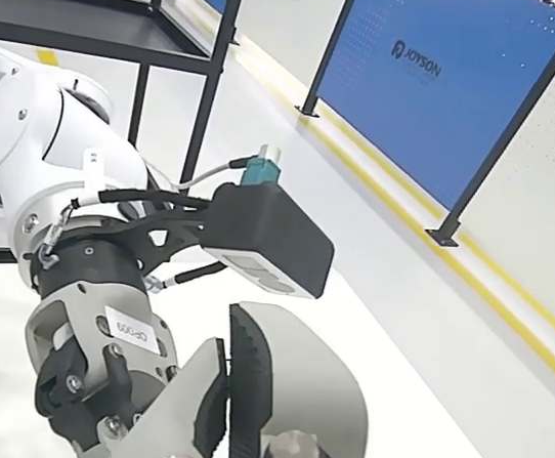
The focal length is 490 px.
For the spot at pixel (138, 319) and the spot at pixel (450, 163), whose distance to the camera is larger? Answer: I'd go with the spot at pixel (450, 163).
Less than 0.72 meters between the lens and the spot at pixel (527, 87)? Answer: No
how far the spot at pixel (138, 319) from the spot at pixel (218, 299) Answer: Best guess: 0.331 meters.
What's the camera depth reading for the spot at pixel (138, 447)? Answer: The camera is 0.086 meters from the spot at pixel (138, 447).
